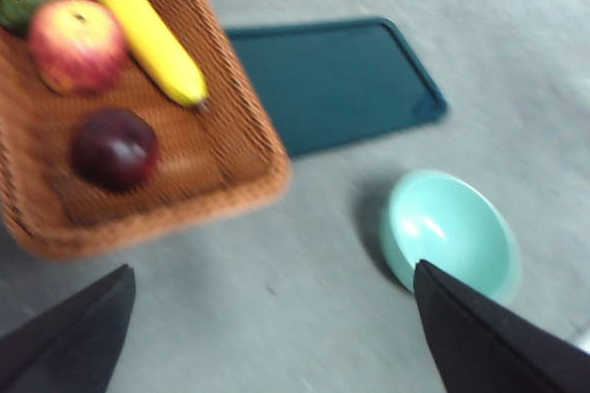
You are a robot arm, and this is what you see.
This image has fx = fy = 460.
Measured horizontally, which side edge of the photo is a longer distance from the apple: left or right? right
If the photo is trimmed a little at a time from the top, which of the plum or the apple gets cut off first? the apple
If the wrist turned the camera away from the plum, would it be turning left or right? right
With the camera turning leftward, would whatever is at the centre of the current view leave the shot later or earlier than the apple? earlier
